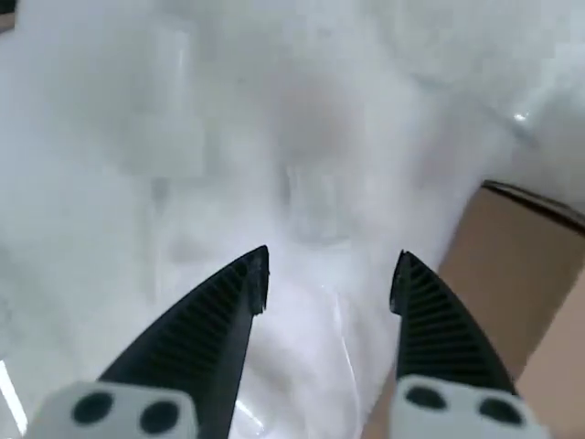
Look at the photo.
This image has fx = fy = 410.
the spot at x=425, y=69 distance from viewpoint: 153 mm
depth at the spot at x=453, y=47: 151 mm
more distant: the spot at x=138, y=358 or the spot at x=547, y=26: The spot at x=547, y=26
